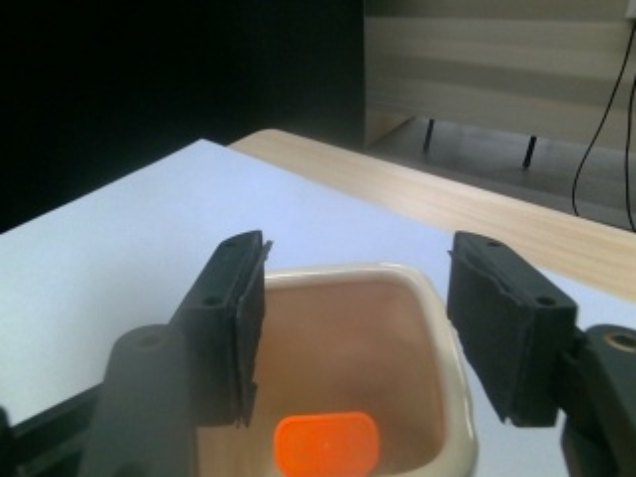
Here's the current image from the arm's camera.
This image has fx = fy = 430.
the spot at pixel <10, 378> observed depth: 10.8 in
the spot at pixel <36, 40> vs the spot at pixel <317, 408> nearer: the spot at pixel <317, 408>
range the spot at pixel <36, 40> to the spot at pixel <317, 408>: 30.3 in
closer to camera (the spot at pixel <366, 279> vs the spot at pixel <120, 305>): the spot at pixel <366, 279>
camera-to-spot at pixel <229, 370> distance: 2.9 in
